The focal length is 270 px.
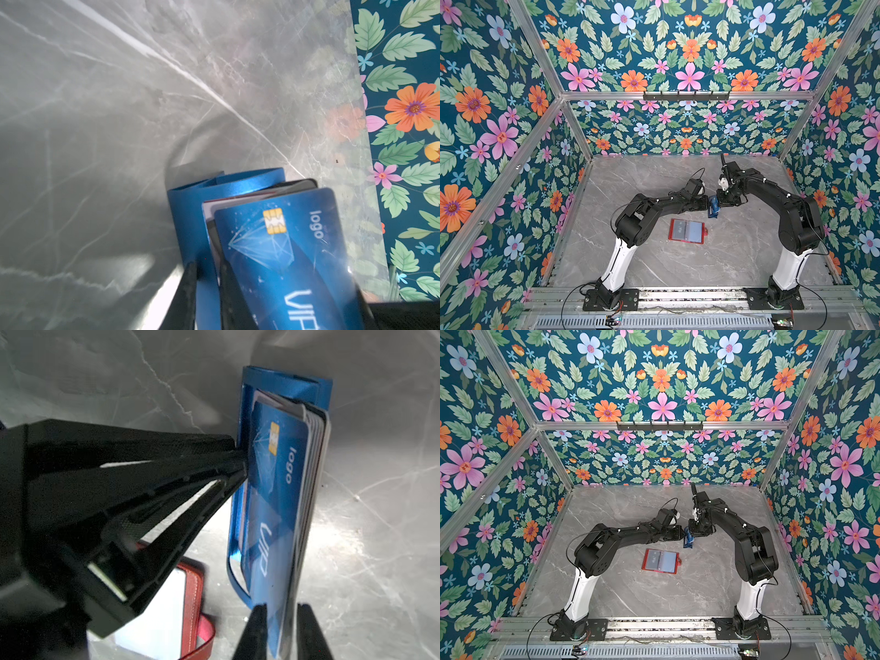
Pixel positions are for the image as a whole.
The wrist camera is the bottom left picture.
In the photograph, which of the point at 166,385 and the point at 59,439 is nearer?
the point at 59,439

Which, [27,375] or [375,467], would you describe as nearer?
[375,467]

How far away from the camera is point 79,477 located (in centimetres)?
10.0

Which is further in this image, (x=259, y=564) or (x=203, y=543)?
(x=203, y=543)

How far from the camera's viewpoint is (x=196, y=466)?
112 millimetres

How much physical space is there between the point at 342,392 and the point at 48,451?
0.413 feet

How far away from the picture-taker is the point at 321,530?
152 mm

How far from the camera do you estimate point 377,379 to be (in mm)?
109

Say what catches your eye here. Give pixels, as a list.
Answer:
- small blue stand [287,382]

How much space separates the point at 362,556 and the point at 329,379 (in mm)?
96

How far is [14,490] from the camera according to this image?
0.10 meters

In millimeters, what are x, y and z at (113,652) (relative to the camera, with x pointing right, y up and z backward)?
(-93, -136, -295)

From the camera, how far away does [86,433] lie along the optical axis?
4.77 inches

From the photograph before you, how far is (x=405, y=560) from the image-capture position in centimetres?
13.6

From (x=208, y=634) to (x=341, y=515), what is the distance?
0.462 feet

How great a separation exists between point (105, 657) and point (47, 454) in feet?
0.82

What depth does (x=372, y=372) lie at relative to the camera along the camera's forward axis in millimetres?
109

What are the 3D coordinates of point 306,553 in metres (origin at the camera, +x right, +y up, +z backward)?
(0.055, -0.034, -0.163)
